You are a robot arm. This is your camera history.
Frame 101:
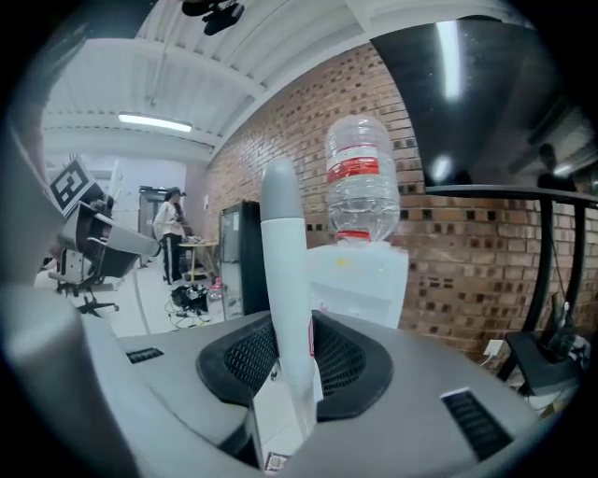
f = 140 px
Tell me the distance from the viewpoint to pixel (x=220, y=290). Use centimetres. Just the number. 101.5
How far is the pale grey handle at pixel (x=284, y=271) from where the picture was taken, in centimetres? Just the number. 7.7
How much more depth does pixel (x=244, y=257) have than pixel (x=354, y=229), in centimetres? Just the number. 33.6
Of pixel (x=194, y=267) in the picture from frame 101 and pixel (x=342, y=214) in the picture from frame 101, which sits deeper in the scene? pixel (x=194, y=267) in the picture from frame 101
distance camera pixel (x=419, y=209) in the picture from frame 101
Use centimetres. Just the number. 56.2
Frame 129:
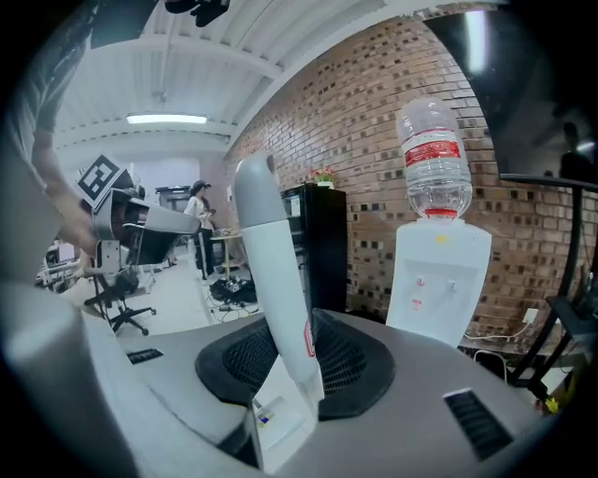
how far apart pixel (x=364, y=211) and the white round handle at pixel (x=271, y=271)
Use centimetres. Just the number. 98.2
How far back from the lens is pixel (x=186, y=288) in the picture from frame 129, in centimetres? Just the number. 189.4
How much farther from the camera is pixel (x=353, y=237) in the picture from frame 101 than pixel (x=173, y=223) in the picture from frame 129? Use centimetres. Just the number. 26.4
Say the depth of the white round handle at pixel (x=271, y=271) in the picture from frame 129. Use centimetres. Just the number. 7.4
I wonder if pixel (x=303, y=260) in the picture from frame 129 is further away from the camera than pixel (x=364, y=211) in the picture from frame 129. No
